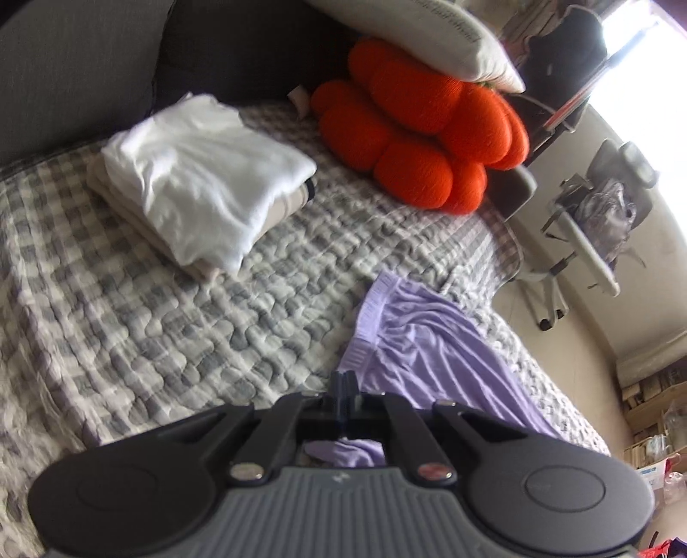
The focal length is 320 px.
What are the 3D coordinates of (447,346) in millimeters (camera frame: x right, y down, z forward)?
(112, 46, 321)

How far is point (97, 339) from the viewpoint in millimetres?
186

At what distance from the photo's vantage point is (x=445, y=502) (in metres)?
0.052

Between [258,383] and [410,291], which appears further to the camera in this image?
[410,291]

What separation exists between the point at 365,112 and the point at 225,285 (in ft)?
1.164

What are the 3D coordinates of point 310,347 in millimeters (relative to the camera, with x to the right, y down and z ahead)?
(-25, 38, 274)

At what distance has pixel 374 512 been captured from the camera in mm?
52

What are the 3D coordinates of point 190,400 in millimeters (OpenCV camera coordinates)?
(-105, 69, 200)

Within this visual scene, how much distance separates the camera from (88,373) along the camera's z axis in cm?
16.7

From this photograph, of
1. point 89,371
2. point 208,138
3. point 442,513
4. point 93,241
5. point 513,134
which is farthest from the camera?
point 513,134

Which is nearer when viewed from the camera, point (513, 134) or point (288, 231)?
point (288, 231)

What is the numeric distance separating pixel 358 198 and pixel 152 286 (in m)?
0.306

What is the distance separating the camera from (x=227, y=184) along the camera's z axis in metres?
0.254

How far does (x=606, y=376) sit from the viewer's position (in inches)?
64.84

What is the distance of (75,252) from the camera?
208 mm

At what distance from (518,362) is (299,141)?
453 millimetres

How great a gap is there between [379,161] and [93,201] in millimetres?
386

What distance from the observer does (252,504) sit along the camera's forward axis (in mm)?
53

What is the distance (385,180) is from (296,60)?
0.938 feet

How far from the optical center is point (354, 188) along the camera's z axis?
1.460 ft

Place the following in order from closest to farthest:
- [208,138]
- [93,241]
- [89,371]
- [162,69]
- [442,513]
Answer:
[442,513]
[89,371]
[93,241]
[208,138]
[162,69]

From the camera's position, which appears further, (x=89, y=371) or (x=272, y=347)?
(x=272, y=347)

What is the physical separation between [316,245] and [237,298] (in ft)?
0.384
